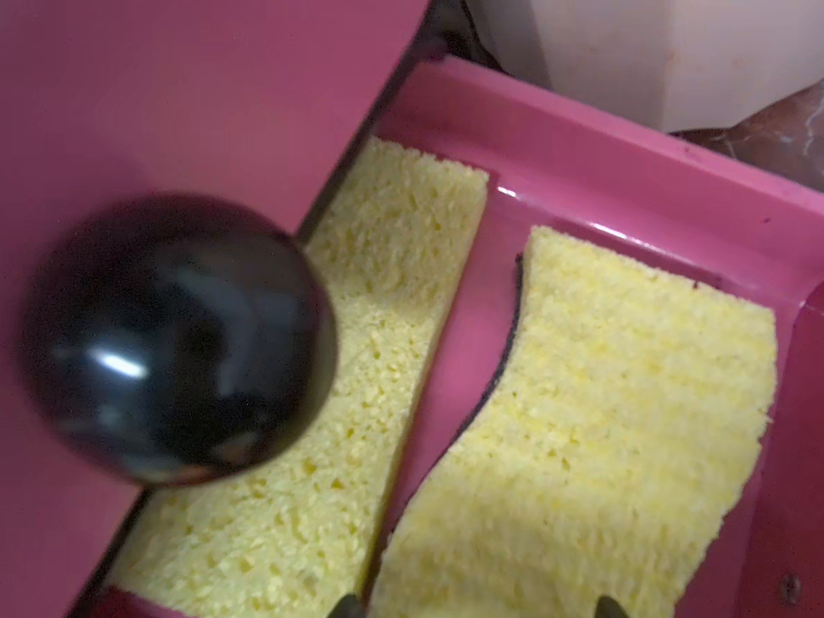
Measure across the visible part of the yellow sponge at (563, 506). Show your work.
Physical size ≈ 5.9 cm
Edge pixels: (447, 452), (696, 568)
Size in the image = √((696 − 447)² + (568 − 452)²) = 275 px
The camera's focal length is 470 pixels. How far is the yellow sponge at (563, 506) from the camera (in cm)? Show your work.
Distance = focal length × physical size / size in the image = 470 × 5.9 / 275 = 10.1 cm
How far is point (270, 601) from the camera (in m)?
0.106
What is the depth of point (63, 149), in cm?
4.3
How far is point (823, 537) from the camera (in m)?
0.105
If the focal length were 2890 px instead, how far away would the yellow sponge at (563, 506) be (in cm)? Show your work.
Distance = focal length × physical size / size in the image = 2890 × 5.9 / 275 = 62.0 cm
